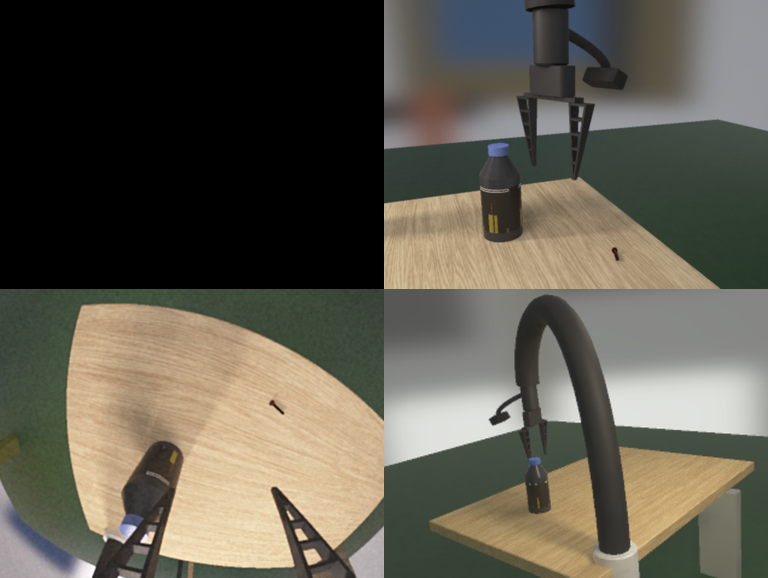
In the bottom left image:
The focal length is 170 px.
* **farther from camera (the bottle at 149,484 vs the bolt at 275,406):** bolt
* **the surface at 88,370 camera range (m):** 0.223
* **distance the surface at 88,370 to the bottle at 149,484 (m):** 0.201
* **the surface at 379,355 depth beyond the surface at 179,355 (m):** 0.491
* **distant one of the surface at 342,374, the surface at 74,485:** surface at 74,485
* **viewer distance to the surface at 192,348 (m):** 0.199
